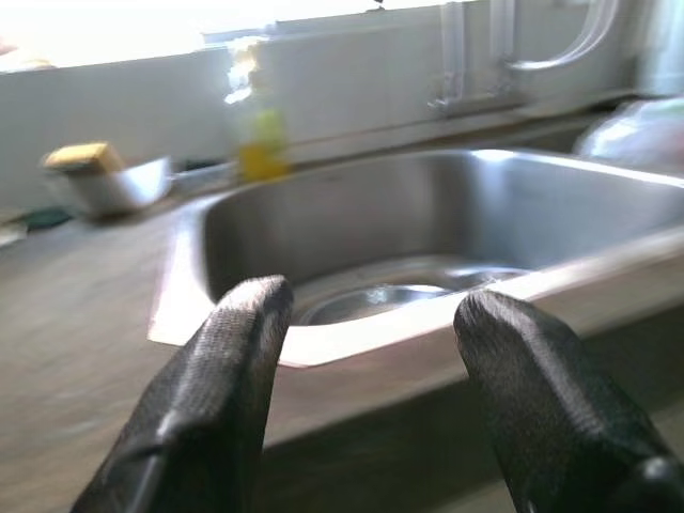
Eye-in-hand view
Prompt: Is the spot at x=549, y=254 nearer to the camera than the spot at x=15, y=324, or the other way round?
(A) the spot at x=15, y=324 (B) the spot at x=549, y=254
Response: A

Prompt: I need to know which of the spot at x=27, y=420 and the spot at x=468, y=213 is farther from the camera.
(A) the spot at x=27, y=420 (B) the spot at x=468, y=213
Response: B

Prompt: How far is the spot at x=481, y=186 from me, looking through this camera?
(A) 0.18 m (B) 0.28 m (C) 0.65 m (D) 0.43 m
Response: C

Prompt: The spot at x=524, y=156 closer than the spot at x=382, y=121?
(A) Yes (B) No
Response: A

